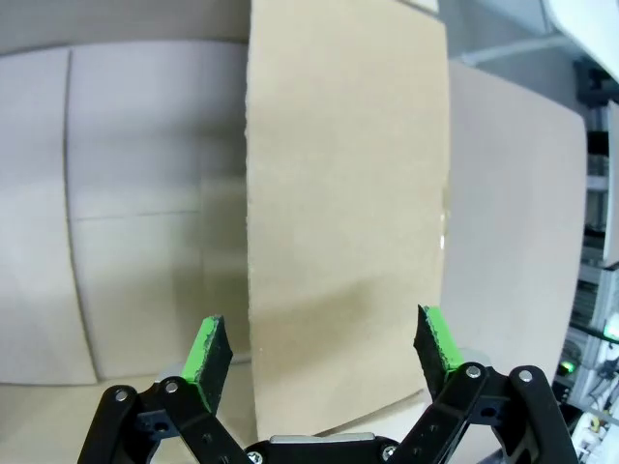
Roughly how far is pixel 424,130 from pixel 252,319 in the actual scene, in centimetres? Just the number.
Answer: 12.4
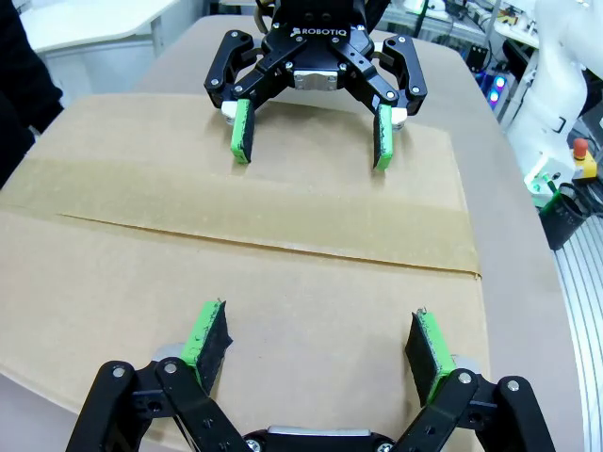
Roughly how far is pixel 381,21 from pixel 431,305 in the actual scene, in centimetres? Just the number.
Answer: 153.2
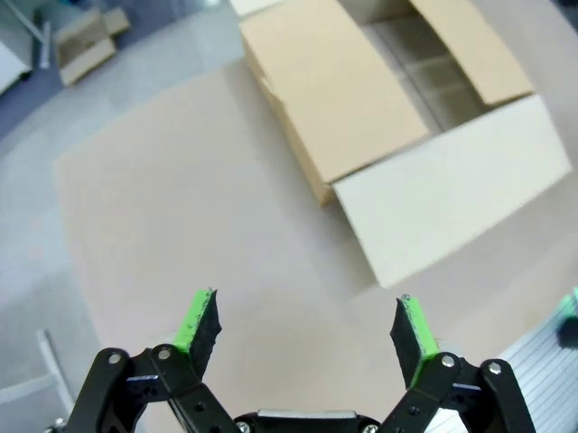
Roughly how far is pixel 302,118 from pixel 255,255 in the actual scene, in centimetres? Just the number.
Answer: 18.3
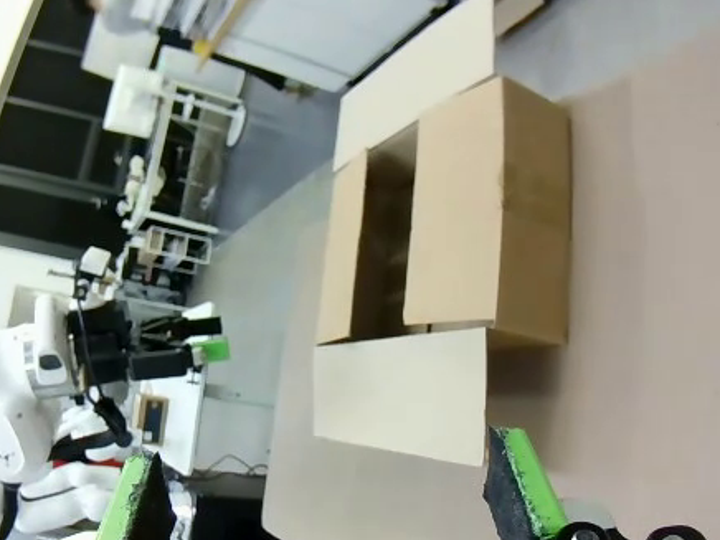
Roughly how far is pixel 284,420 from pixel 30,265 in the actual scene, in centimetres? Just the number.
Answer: 454.6
